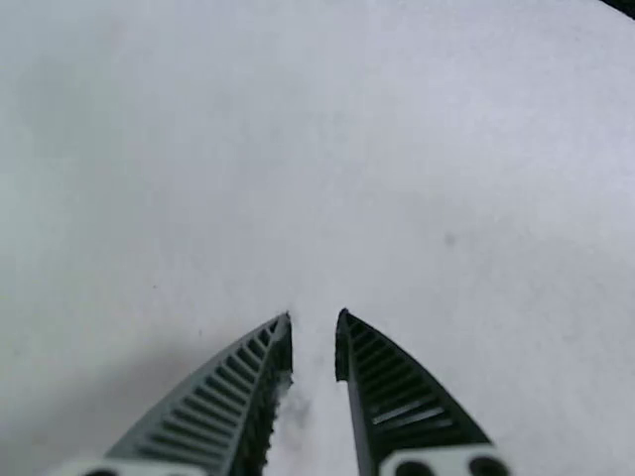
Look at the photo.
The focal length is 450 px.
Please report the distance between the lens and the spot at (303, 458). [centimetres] 14.5 cm
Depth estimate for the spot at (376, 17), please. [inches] 8.4 in
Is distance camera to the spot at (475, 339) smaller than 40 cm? yes
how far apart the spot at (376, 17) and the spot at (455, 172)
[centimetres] 8.5 cm
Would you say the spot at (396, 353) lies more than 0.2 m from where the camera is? no
